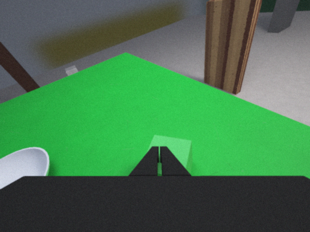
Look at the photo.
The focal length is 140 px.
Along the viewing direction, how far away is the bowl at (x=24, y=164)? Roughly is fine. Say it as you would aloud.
Ten inches
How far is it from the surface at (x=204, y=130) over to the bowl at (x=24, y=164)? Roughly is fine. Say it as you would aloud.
Fourteen inches
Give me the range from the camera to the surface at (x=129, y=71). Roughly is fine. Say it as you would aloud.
Twenty-one inches
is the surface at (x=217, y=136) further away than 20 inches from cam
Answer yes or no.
No
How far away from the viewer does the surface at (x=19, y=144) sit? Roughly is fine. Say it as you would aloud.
Thirteen inches
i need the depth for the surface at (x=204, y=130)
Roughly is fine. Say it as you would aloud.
Ten inches
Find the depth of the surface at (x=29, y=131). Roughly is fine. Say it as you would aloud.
Fourteen inches
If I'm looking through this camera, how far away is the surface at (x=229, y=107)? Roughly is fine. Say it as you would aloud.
Eleven inches
